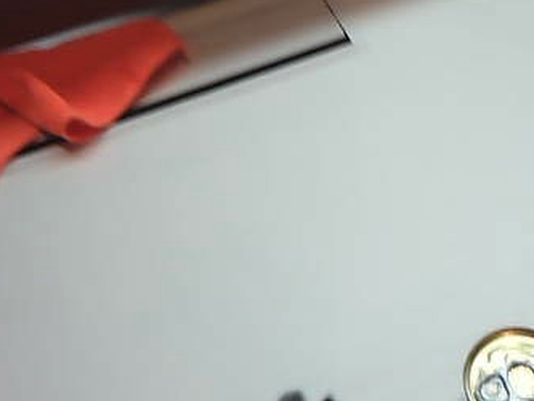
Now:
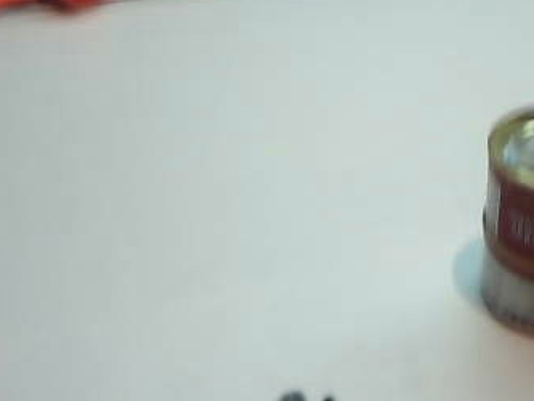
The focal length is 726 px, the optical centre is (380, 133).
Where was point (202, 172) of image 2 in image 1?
[238, 342]
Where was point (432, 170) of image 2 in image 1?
[421, 313]
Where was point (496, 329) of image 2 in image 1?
out of view
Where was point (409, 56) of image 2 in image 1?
[386, 169]
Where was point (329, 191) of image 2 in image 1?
[343, 351]
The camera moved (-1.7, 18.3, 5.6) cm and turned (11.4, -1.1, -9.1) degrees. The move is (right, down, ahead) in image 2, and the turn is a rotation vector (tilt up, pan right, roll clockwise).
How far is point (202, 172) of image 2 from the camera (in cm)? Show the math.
In image 1: (238, 342)
Lens distortion: small
Corrected for the turn = (238, 342) rotated by (-11.4, 1.1, 9.1) degrees = (196, 481)
Shift in y = 481 - 172 = 309 px
Pixels from centre = 481 - 133 = 348 px
Depth = (focal length × move down - pixels from centre × move ahead) / shift = (726 × 18.3 - 348 × 5.6) / 309 = (13285.8 - 1948.8) / 309 = 11337 / 309 = 36.7 cm
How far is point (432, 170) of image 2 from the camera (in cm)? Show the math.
In image 1: (421, 313)
Lens distortion: small
Corrected for the turn = (421, 313) rotated by (-11.4, 1.1, 9.1) degrees = (395, 482)
Shift in y = 482 - 170 = 312 px
Pixels from centre = 482 - 133 = 349 px
Depth = (focal length × move down - pixels from centre × move ahead) / shift = (726 × 18.3 - 349 × 5.6) / 312 = (13285.8 - 1954.4) / 312 = 11331.4 / 312 = 36.3 cm
